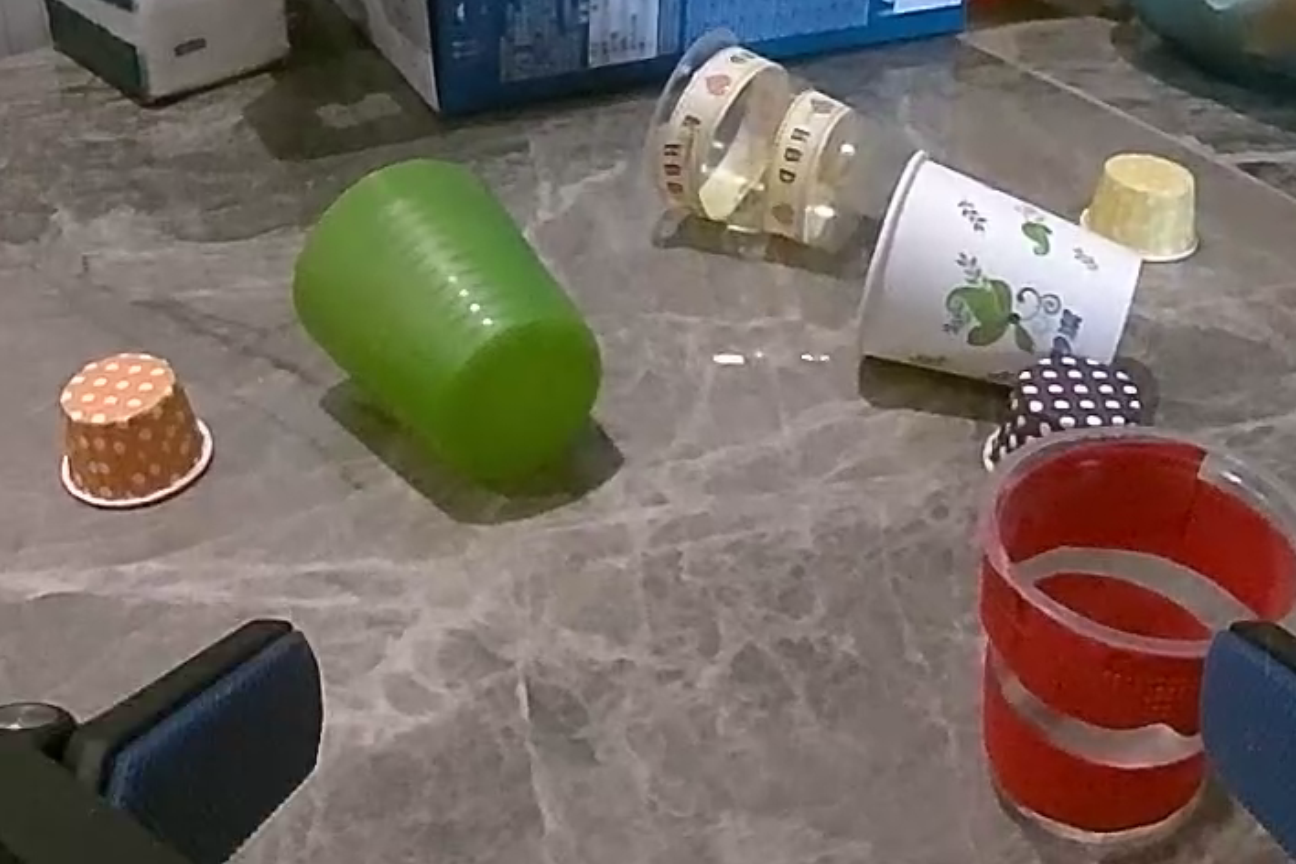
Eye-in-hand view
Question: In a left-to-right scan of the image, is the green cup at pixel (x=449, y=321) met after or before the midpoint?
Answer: Before

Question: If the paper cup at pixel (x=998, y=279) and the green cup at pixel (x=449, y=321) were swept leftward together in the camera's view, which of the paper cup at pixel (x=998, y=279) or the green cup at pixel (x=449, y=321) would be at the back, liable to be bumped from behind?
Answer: The paper cup

